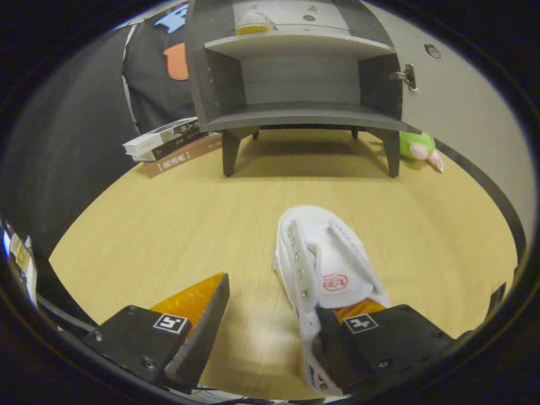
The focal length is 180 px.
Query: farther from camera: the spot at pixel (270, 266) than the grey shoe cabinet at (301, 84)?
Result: No.
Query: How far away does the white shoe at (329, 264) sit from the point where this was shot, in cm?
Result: 15
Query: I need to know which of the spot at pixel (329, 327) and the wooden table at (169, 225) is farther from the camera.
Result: wooden table at (169, 225)
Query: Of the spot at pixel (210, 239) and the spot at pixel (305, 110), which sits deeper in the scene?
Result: spot at pixel (305, 110)
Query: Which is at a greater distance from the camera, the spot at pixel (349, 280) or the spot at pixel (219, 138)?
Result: spot at pixel (219, 138)
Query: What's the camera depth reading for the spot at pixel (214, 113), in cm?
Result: 28
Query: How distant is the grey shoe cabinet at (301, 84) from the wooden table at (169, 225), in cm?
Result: 51
